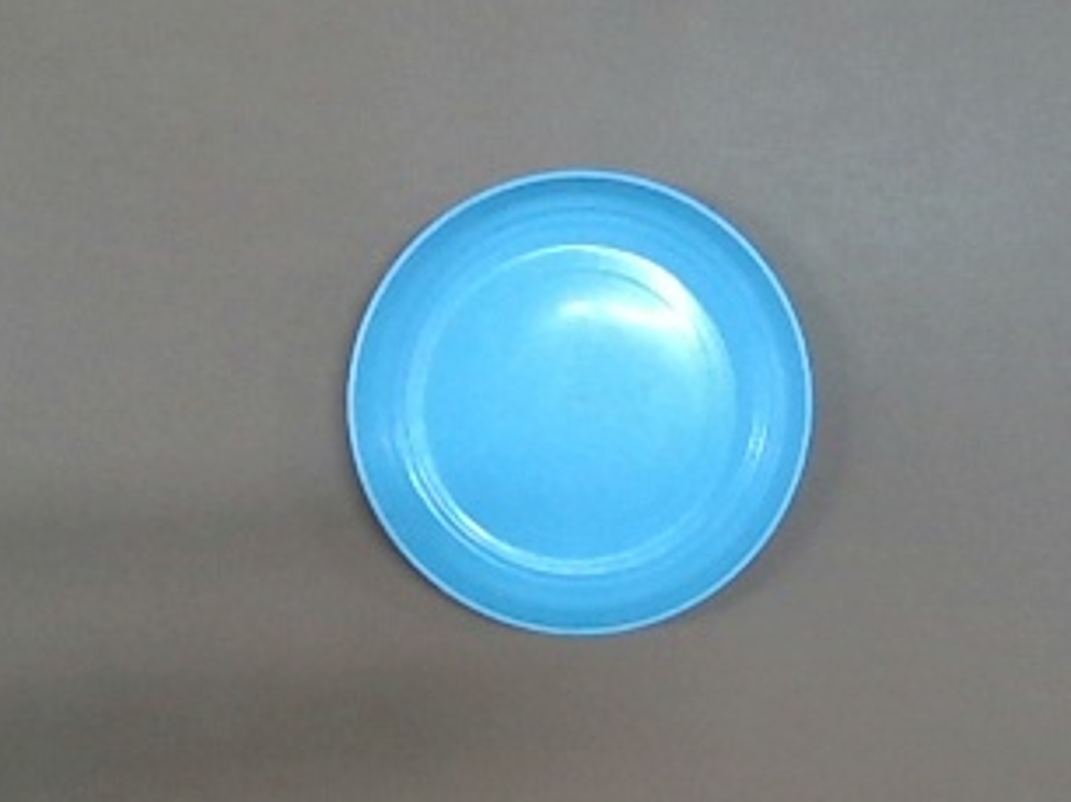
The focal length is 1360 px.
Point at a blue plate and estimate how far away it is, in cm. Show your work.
Pixel: (579, 372)
Endpoints: (348, 402), (810, 402)
Size in the image = 810 − 348 = 462 px
Real size ≈ 19.6 cm
Depth = focal length × real size / size in the image = 1360 × 19.6 / 462 = 57.7 cm
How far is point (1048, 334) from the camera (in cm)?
59.0
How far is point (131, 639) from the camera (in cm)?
61.6
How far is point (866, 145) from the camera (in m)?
0.58
